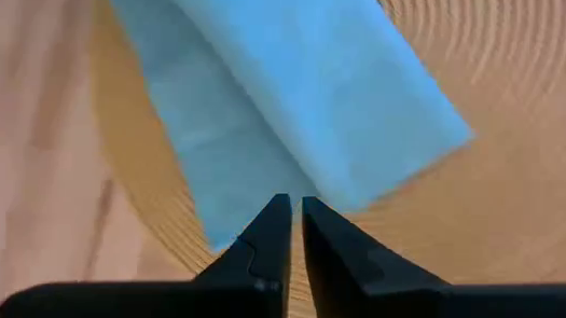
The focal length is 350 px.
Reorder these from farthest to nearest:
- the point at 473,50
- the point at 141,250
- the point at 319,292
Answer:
1. the point at 141,250
2. the point at 473,50
3. the point at 319,292

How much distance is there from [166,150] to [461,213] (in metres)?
0.185

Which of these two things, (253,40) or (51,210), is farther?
(51,210)

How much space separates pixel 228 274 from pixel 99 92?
24.7cm

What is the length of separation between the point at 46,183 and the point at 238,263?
27.8 centimetres

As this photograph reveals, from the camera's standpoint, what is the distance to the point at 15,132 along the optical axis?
0.287 meters

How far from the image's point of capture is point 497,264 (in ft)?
0.608

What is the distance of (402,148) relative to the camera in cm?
19.6

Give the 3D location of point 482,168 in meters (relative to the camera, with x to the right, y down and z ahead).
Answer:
(0.103, 0.005, 0.187)

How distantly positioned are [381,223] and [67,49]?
269 millimetres

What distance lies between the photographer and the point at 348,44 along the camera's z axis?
20.2cm

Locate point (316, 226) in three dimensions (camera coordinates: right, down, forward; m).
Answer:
(0.008, 0.017, 0.086)

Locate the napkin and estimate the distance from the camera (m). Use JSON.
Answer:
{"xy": [286, 74], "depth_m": 0.210}

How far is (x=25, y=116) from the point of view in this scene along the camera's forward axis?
0.281m

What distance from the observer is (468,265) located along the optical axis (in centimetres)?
18.9

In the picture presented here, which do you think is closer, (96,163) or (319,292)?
(319,292)

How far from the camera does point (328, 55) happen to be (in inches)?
8.07

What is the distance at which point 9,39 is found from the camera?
29.1 cm
